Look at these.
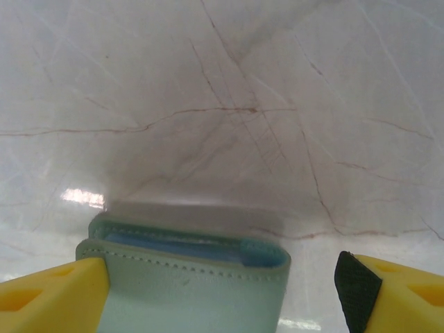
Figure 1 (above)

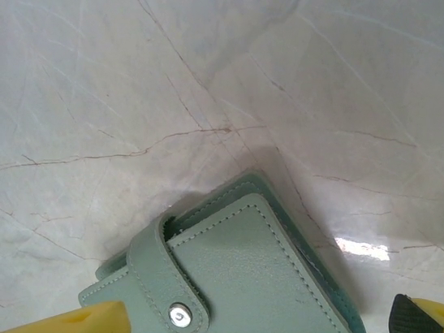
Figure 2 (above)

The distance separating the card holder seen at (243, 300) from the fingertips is 2.2 cm.
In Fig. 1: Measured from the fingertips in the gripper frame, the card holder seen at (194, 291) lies 1.0 cm to the left, 0.5 cm down and 0.5 cm back.
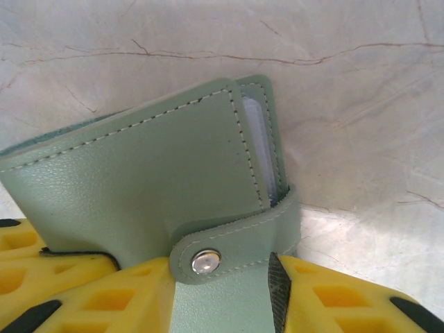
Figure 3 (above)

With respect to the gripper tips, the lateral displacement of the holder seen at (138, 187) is 2.5 cm to the left.
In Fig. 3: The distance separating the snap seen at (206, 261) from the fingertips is 0.8 cm.
